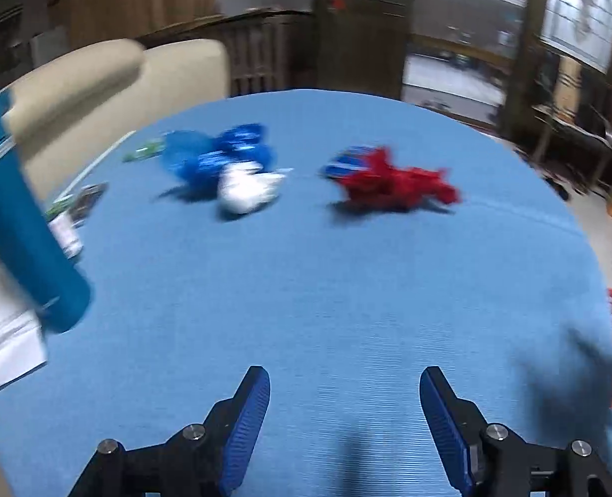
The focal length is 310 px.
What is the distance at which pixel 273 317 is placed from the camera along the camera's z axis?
218 millimetres

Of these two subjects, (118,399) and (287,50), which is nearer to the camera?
(118,399)

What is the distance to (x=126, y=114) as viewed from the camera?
572 mm

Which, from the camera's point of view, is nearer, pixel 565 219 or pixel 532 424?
pixel 532 424

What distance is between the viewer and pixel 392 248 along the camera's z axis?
0.871 ft

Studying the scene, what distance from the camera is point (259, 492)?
129 millimetres

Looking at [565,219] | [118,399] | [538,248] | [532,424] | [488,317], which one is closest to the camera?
[532,424]

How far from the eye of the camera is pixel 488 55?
1.813 metres

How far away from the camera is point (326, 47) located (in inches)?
60.62

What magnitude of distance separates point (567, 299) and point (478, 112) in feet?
9.803

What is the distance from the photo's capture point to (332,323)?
21.2 centimetres

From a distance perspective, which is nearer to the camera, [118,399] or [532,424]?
[532,424]

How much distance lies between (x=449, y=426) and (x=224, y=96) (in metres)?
1.061

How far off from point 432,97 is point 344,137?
288.0cm

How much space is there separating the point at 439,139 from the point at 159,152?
46.5cm

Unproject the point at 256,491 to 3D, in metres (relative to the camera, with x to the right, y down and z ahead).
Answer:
(-0.032, 0.132, 0.130)

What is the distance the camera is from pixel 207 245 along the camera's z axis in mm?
281

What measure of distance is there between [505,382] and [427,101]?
3.024m

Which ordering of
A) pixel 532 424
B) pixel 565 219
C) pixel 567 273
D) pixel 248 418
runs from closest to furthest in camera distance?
1. pixel 248 418
2. pixel 532 424
3. pixel 567 273
4. pixel 565 219

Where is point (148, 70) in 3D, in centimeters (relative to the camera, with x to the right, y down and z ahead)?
(-39.7, -45.3, 59.3)

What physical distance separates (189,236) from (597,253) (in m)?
1.840

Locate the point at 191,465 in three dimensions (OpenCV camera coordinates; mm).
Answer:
(-30, 51, 57)

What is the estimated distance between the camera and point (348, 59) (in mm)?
1702
